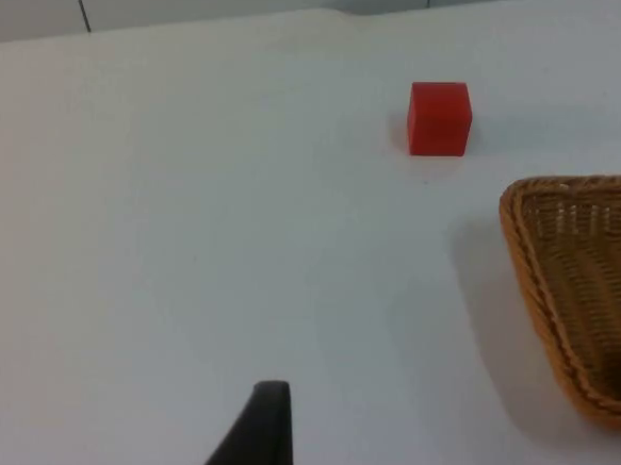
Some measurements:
Q: how far between the spot at pixel [577, 19] and the spot at pixel [552, 348]
Give it in cm. No need to be exact.
A: 50 cm
Q: how far between the spot at pixel [619, 90] and the spot at pixel [538, 341]
Give it in cm. No need to be exact.
A: 33 cm
Q: how far between the spot at pixel [360, 205] and the spot at pixel [83, 362]
Give it in cm. No need to be exact.
A: 25 cm
Q: Which is the more distant of the spot at pixel [83, 362] and the spot at pixel [619, 90]?
A: the spot at pixel [619, 90]
Q: The spot at pixel [535, 130] or the spot at pixel [538, 341], farther from camera?
A: the spot at pixel [535, 130]
Q: Tell me by how much the spot at pixel [360, 205] is farther from the camera than the spot at pixel [552, 348]. Give it in cm. No need to be exact.
A: 16 cm
Q: How far does the spot at pixel [577, 19] lie from the point of view of this shot? Give it in cm. No need to be exact.
A: 76 cm
